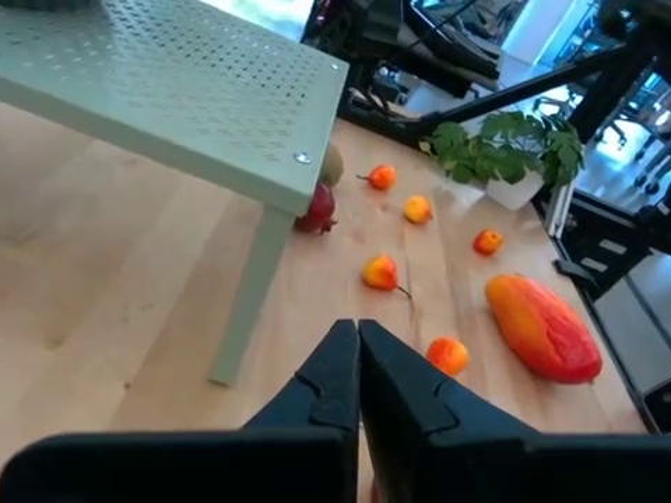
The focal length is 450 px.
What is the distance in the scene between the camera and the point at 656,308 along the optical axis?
2617 mm

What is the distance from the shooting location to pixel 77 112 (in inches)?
6.98

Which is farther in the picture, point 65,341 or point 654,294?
point 654,294

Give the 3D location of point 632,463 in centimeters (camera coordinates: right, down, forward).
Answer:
(2.3, 1.7, 3.6)

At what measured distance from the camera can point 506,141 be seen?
636 mm

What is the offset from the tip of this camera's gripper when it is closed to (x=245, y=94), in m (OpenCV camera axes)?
(-0.054, -0.107, 0.137)

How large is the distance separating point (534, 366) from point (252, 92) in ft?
1.06

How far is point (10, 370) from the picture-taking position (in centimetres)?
23.5

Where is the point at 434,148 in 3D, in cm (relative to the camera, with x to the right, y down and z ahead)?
(14.8, -15.6, 69.7)

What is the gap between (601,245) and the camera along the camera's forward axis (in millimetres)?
779

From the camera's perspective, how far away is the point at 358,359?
0.08 metres

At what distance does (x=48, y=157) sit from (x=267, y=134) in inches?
10.50

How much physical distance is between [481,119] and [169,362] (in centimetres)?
58.7

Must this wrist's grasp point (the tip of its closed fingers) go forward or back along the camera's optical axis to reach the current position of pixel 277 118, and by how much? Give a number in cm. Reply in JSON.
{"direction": "forward", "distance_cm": 12.9}

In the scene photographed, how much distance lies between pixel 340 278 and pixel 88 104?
0.860 ft

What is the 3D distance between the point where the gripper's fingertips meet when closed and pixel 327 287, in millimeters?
281

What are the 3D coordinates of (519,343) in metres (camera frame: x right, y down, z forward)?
(0.162, 0.081, 0.407)

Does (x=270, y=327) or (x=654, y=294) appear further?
(x=654, y=294)

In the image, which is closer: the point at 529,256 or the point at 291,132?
the point at 291,132

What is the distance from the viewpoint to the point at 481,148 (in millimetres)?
632

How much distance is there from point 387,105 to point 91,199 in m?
0.53

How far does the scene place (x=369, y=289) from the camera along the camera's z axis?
409 millimetres

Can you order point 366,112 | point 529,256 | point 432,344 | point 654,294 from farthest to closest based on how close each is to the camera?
point 654,294 → point 366,112 → point 529,256 → point 432,344

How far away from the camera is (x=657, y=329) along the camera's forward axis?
2422mm

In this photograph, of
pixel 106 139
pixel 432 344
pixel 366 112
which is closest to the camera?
pixel 106 139

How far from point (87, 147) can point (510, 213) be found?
0.55 m

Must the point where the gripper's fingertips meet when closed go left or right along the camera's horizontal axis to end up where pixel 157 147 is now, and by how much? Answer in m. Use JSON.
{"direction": "left", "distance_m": 0.078}
